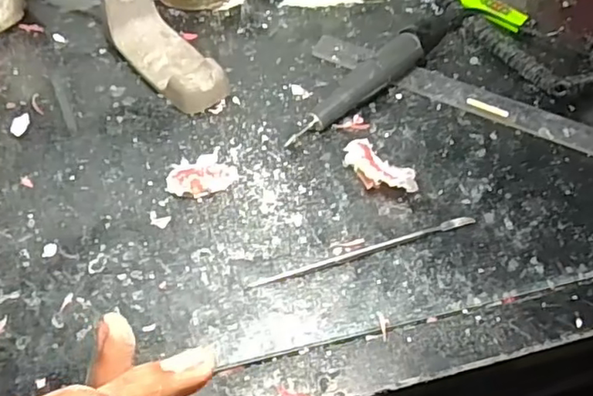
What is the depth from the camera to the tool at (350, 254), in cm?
38.3
